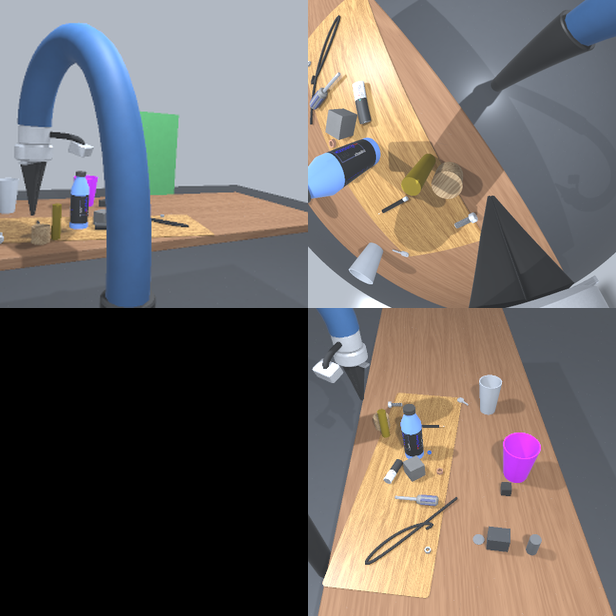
1. camera to the bolt at (466,220) distance pls
(Unit: cm)
The depth is 25.3 centimetres.
2. What is the depth separation between the nut at (332,143) and point (470,55), the farther of the two (cm)?
The gap is 59.9 centimetres.
3. Depth-wise, the pencil at (394,204) or the battery at (361,102): which comes first?
The battery is closest.
4. Any idea how far the nut at (332,143) is from the bottle at (334,170) (cm)?
Looks like 15.4 centimetres.
5. I'm wondering how far the bolt at (466,220) is from the cylinder at (447,180). (Unit: cm)
The distance is about 10.1 centimetres.
6. Now find how far point (577,187) is from the pencil at (394,204). (Unit: cm)
roughly 145.8 centimetres
